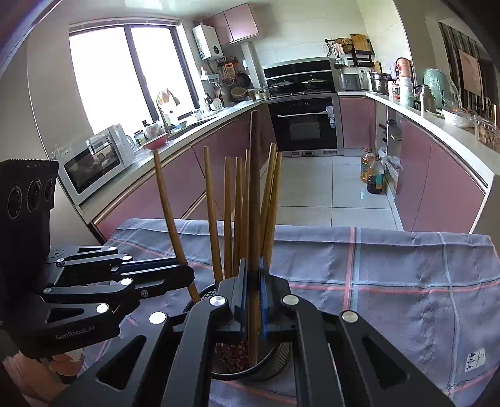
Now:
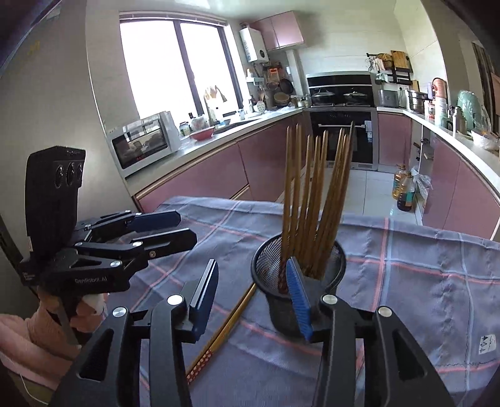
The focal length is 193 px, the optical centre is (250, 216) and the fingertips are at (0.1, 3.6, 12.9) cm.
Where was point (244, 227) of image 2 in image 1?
[192, 255]
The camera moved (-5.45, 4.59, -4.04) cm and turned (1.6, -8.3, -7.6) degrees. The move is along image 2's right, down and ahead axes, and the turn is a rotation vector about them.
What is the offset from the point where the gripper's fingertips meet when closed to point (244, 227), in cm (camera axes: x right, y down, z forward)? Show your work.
In image 1: (192, 255)
Lens distortion: too large to triangulate
Depth ≈ 39.0 cm
Right of the camera = (x - centre x) * depth / focal length = (244 - 250) * 39.0 / 193 = -1.2 cm
Down from the camera = (y - centre y) * depth / focal length = (227 - 216) * 39.0 / 193 = 2.2 cm
From the fingertips = (right, down, depth) - fingertips = (-1.2, 2.2, 39.0) - (0.1, 3.6, 12.9) = (-1.3, -1.4, 26.1) cm
Between the fingers? no
